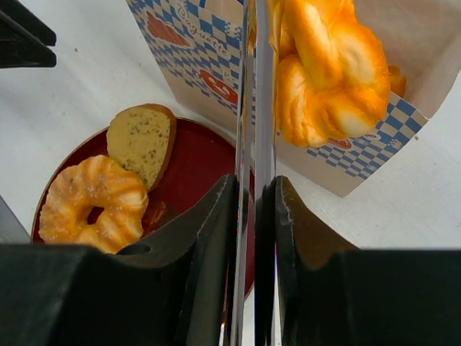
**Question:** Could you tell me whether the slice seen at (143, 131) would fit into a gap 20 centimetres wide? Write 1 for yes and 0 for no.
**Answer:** 1

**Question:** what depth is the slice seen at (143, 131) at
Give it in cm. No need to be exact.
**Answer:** 47

